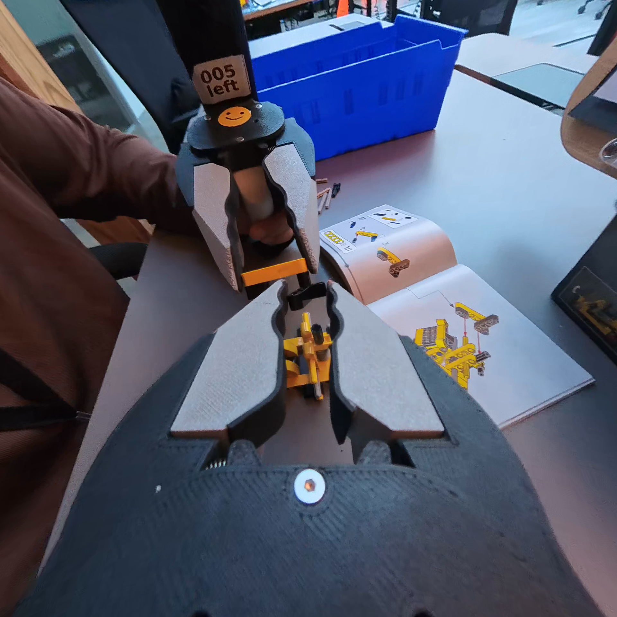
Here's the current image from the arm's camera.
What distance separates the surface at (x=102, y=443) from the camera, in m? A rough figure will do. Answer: 0.20 meters
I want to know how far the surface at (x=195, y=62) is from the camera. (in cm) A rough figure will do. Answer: 17 centimeters
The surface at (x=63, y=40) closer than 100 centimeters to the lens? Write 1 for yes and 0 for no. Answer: 0
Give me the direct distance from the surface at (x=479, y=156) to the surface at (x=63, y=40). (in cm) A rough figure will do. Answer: 490 centimeters
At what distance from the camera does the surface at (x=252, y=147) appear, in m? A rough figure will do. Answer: 0.19 meters
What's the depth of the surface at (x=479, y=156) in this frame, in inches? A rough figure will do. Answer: 13 inches
